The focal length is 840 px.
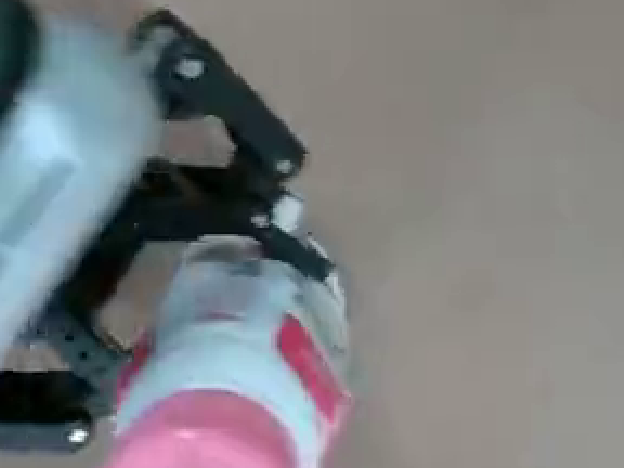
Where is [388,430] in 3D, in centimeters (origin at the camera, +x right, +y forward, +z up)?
(3.3, 36.0, -8.4)

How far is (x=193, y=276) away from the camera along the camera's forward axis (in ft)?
0.768

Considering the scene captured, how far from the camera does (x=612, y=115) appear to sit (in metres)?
0.344

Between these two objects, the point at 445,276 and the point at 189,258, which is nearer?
the point at 189,258

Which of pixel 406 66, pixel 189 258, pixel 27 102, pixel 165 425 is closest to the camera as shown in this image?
pixel 27 102

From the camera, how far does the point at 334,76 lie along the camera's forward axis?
342 mm

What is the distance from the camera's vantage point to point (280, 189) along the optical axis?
0.257 m

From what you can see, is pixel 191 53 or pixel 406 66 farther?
pixel 406 66

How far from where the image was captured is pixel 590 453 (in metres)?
0.362

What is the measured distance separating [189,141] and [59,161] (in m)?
0.221

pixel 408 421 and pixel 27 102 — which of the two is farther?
pixel 408 421

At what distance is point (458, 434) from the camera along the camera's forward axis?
360mm

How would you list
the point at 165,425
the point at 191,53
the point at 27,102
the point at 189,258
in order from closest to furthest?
the point at 27,102 → the point at 165,425 → the point at 191,53 → the point at 189,258

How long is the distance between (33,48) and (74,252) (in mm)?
36

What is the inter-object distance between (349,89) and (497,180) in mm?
71

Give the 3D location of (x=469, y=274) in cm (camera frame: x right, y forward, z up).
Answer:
(6.6, 35.2, -1.7)

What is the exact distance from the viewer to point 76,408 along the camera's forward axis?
0.852 ft

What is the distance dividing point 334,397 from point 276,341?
0.97 inches

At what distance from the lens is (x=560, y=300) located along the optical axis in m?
0.353

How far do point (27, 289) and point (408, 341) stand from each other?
24.1 cm

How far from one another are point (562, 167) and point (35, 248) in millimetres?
264

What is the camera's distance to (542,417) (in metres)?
0.360

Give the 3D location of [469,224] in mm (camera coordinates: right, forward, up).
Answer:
(65, 349, 4)
